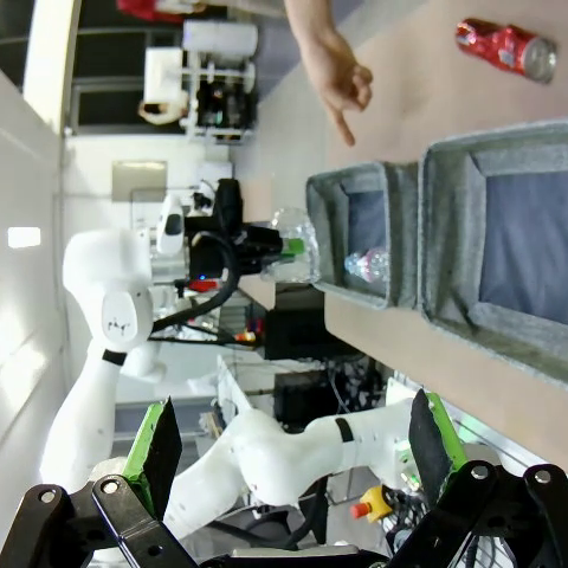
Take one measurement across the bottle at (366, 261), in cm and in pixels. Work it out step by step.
Physical size: about 4.8 cm
Edge pixels: (366, 251), (366, 281)
Apparent size = 281 - 251 = 30 px
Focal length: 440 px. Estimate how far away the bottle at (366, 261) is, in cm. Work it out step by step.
Depth = focal length * physical size / apparent size = 440 * 4.8 / 30 = 70.4 cm
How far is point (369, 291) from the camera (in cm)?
76.8
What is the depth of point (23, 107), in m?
3.445
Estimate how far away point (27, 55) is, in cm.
468.6
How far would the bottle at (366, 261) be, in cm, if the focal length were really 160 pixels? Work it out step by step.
Depth = focal length * physical size / apparent size = 160 * 4.8 / 30 = 25.6 cm
